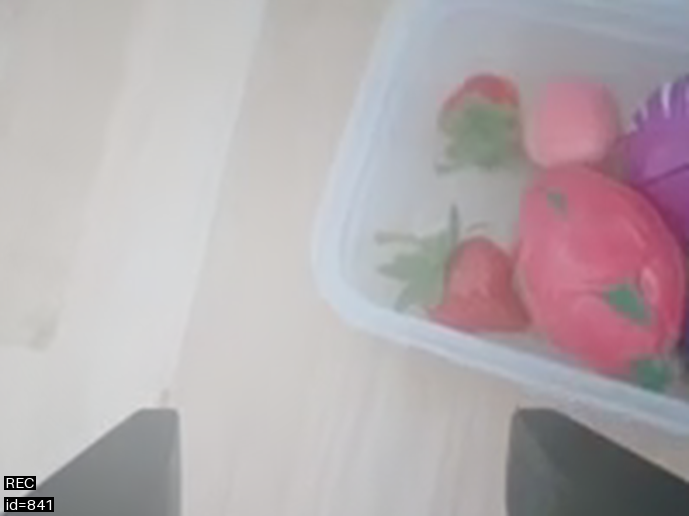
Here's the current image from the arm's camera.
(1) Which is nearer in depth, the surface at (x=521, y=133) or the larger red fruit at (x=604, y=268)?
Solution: larger red fruit at (x=604, y=268)
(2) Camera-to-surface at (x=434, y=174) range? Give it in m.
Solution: 0.388
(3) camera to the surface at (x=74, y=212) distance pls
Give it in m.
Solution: 0.400
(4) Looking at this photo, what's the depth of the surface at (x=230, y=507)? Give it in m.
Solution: 0.367
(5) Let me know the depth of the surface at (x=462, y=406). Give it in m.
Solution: 0.367
